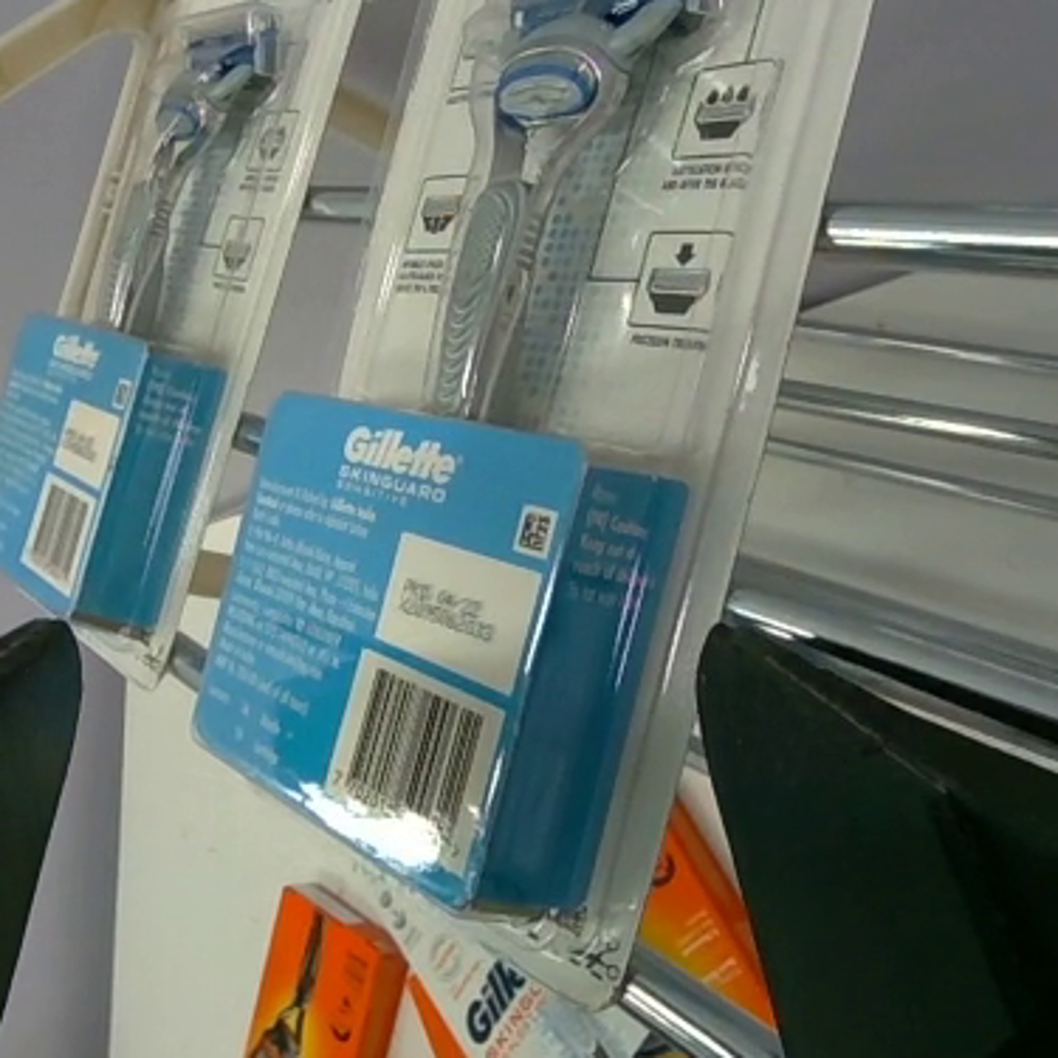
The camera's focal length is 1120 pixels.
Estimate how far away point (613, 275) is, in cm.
19.2
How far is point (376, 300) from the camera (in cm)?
22.8
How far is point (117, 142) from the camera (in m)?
0.35
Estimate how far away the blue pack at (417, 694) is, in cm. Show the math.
True size ~ 7.1 cm
Opposite edges: (377, 858), (486, 423)
Size in the image = sqrt((486 - 377)**2 + (858 - 423)**2) = 448 px
Distance = focal length * true size / size in the image = 1120 * 7.1 / 448 = 17.8 cm
